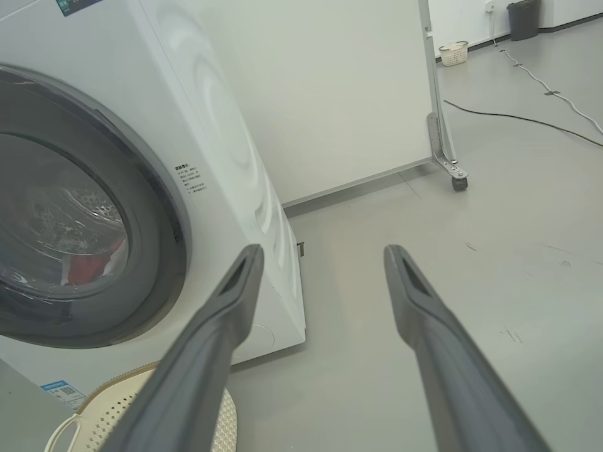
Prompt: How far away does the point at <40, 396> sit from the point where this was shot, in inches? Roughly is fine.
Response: About 33 in.

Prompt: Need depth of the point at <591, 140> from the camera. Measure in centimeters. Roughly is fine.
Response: About 99 cm.

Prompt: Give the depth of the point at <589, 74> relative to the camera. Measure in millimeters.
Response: About 1467 mm.

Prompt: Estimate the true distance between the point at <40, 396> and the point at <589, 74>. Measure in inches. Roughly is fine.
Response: About 99 in.

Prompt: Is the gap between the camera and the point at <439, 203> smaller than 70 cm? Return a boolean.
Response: False

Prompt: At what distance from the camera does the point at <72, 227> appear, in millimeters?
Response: About 555 mm.

